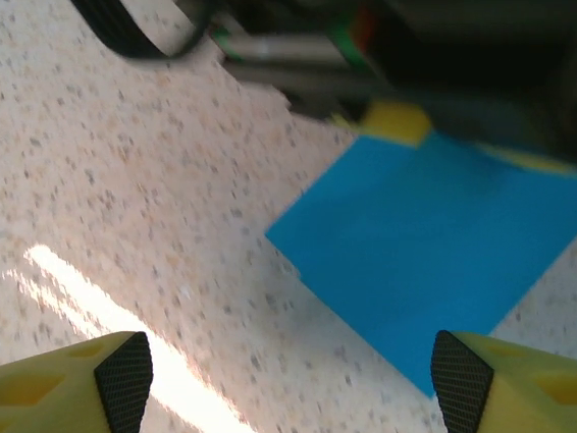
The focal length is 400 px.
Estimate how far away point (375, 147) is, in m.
0.170
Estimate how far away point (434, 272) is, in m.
0.167
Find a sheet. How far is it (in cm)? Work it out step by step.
Position in the image: (437, 261)
Opposite edges: (354, 143), (524, 294)
Size in pixels = sqrt((524 - 354)^2 + (294 - 143)^2) = 227 px
Actual size ≈ 9.6 cm
Depth = focal length * actual size / size in pixels = 400 * 9.6 / 227 = 16.9 cm
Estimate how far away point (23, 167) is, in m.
0.167
